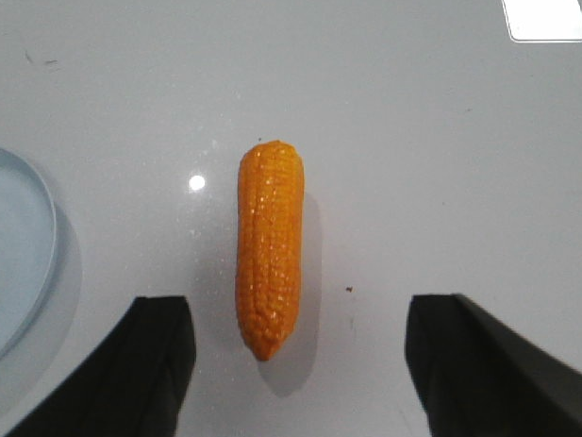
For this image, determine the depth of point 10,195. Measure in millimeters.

342 mm.

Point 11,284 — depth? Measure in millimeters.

312 mm.

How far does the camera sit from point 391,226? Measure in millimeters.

324 mm.

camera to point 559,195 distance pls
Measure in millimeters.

332 mm.

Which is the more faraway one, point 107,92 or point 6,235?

Point 107,92.

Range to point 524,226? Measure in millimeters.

322 mm.

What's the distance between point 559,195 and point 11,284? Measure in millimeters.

381 mm.

